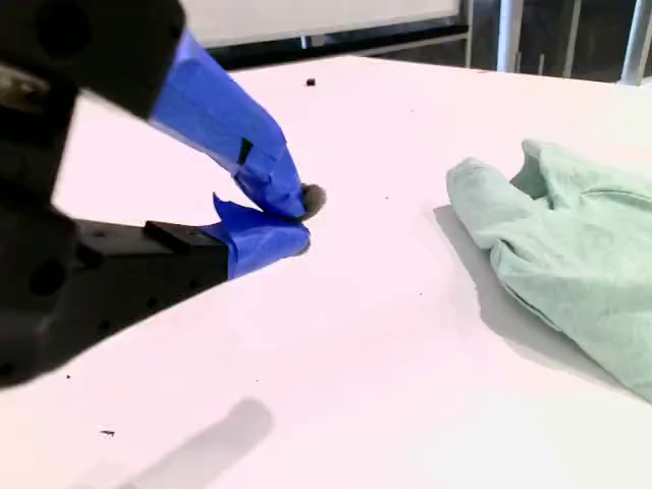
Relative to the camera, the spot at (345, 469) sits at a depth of 4 inches.
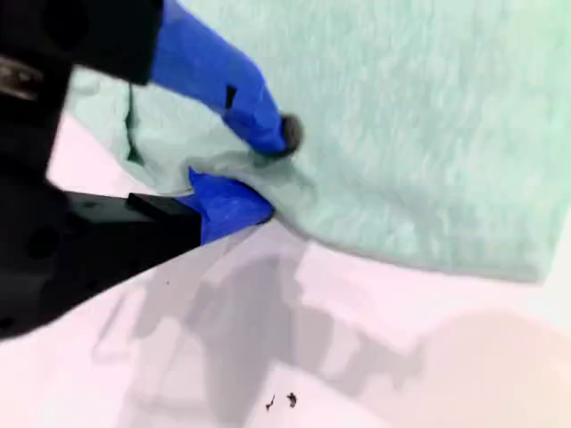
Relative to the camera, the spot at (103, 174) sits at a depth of 7 inches.
